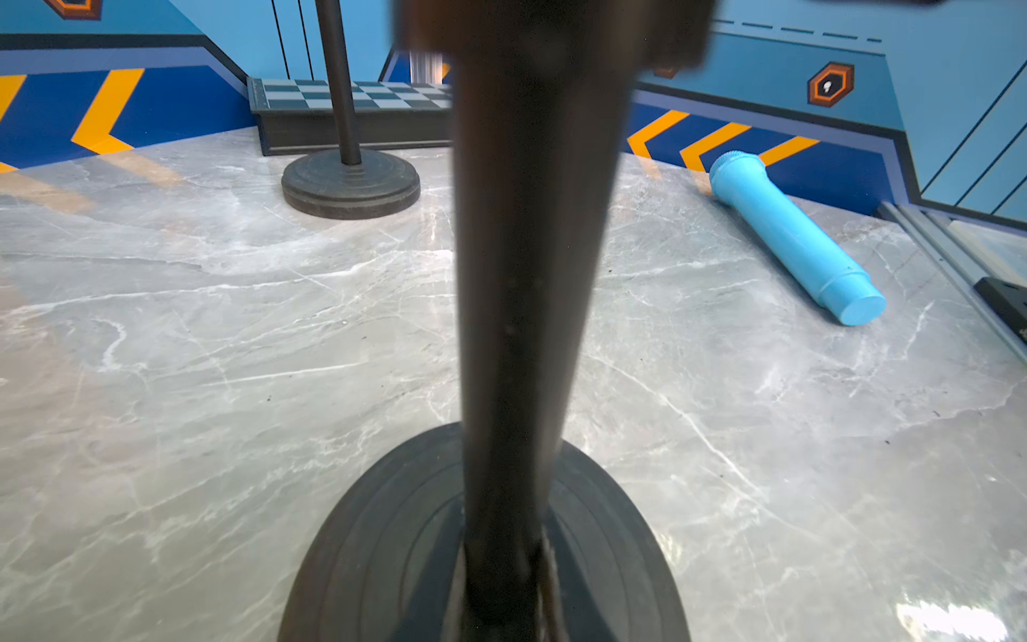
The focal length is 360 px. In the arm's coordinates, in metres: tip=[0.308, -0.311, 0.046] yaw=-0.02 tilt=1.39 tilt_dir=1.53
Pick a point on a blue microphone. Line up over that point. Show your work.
Blue microphone: pixel (795, 233)
Where the gripper would land: (503, 518)
Error right in the picture ≈ 0.237 m
Error up in the picture ≈ 0.222 m
Picture right, in the arm's axes = (cos(yaw), sin(yaw)) = (cos(-0.02), sin(-0.02)) = (1.000, -0.020)
Picture up, in the arm's axes = (-sin(yaw), cos(yaw)) = (0.020, 1.000)
Move = error right × picture right + error up × picture up = 0.237 × (1.000, -0.020) + 0.222 × (0.020, 1.000) = (0.241, 0.217) m
New position = tip + move = (0.308, -0.311) + (0.241, 0.217) = (0.549, -0.094) m
Length of the move = √(0.241² + 0.217²) = 0.324 m
Lined up before the move (within 0.02 m)? 0.324 ≥ 0.02, so no
